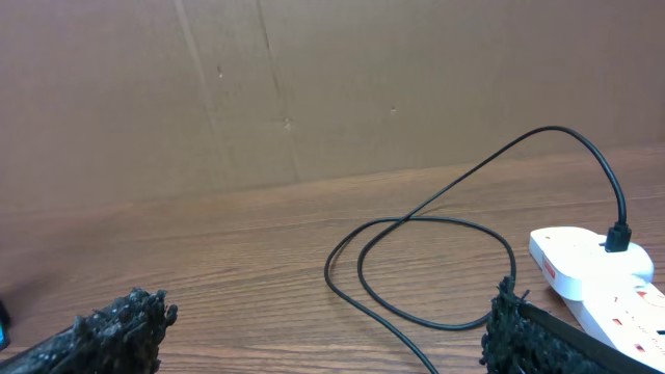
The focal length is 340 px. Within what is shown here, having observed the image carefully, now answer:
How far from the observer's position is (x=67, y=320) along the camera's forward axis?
0.410m

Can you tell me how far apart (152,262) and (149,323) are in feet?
1.542

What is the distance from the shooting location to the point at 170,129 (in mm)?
657

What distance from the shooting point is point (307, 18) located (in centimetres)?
54.6

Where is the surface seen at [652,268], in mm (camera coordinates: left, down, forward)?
(-250, 64, 259)

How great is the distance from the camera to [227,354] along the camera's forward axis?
0.322 m

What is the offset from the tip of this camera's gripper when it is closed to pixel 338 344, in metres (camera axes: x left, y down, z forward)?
(-0.008, 0.112, 0.215)

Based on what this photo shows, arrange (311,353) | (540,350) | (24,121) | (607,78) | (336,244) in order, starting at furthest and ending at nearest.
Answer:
(24,121) → (607,78) → (336,244) → (311,353) → (540,350)

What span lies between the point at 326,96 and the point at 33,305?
20.82 inches

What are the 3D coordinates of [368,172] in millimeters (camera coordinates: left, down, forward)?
(-74, -24, 642)

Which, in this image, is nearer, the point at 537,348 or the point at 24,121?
the point at 537,348

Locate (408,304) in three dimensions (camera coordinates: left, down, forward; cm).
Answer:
(-8.0, 12.0, 33.8)

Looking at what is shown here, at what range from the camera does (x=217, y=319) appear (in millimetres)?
367

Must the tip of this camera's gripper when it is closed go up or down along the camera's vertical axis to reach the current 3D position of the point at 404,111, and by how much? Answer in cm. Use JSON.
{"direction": "up", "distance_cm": 16.4}

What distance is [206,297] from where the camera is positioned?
1.321 ft

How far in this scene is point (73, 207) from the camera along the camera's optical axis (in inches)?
30.13

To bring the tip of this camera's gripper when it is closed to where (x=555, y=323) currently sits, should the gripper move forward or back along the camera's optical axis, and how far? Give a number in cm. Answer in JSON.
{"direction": "back", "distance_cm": 2.2}

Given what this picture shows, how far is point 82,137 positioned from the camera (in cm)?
68.7

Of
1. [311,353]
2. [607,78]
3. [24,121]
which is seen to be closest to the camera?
[311,353]

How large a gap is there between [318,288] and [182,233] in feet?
0.980

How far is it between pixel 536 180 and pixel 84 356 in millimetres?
576

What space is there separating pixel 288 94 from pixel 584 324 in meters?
0.514

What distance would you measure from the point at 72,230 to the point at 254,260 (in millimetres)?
454

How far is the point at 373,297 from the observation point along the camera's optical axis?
0.354 m

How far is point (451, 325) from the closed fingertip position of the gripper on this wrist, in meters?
0.256

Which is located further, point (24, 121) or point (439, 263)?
point (24, 121)

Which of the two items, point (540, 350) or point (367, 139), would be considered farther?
point (367, 139)
